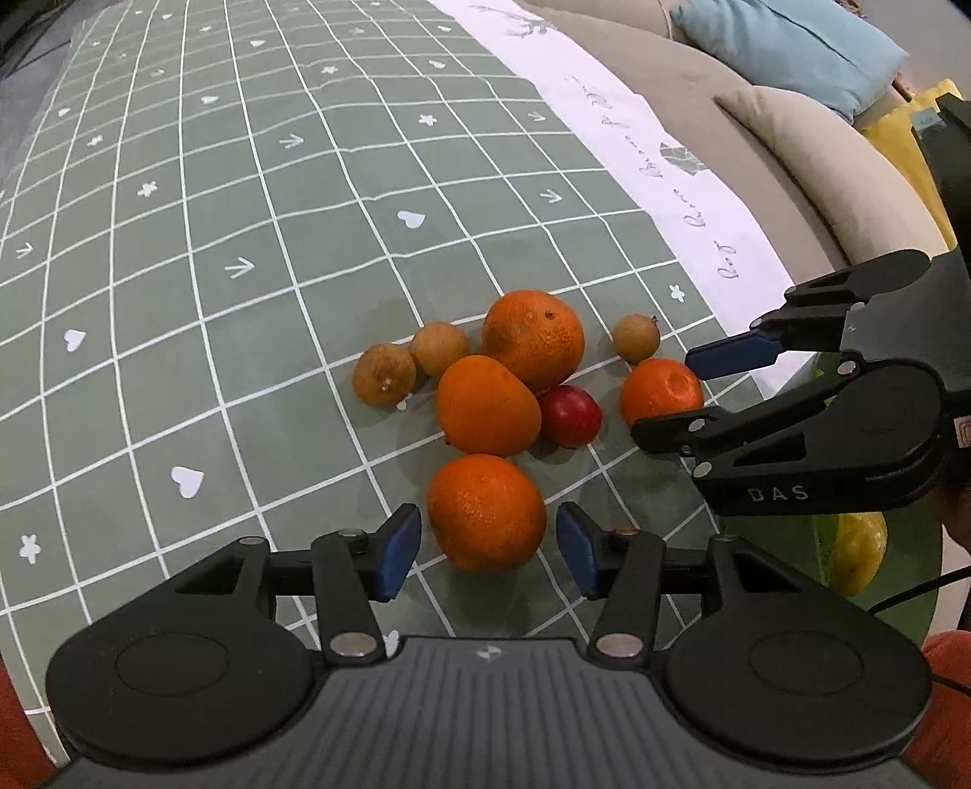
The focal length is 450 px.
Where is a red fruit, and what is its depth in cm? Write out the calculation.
Location: (570, 417)
Endpoints: (568, 385), (573, 449)
Apparent size = √((573 − 568)² + (449 − 385)²) = 64 px
Actual size ≈ 2.9 cm
Depth = focal length × actual size ÷ apparent size = 450 × 2.9 ÷ 64 = 20.4 cm
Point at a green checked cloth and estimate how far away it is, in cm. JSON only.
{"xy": [181, 255], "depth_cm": 19.0}
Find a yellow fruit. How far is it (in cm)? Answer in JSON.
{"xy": [855, 548], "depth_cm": 18.2}
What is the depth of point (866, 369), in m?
0.11
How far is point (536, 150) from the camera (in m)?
0.30
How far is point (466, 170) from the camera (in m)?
0.27
